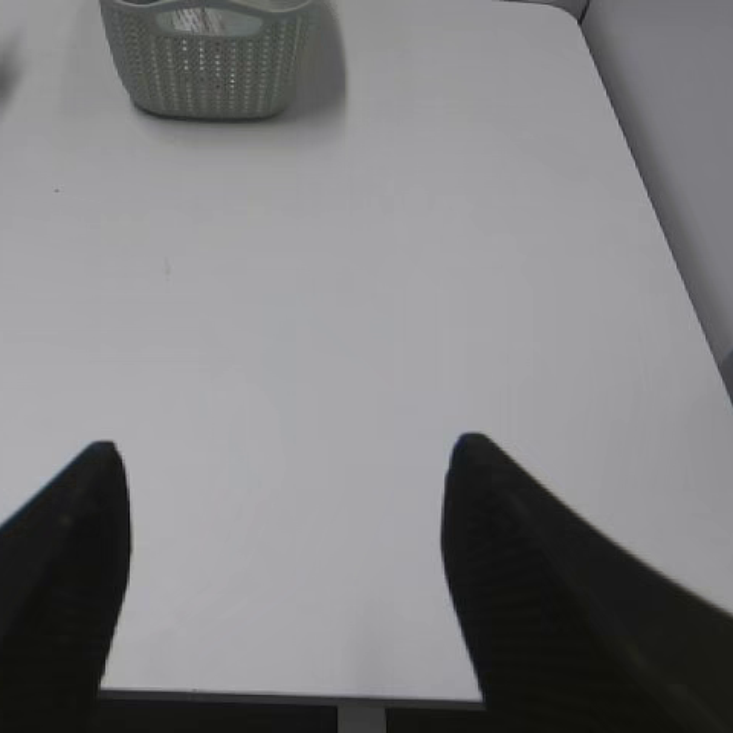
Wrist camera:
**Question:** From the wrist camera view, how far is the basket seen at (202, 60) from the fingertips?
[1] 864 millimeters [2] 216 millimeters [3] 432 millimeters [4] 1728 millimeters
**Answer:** [3] 432 millimeters

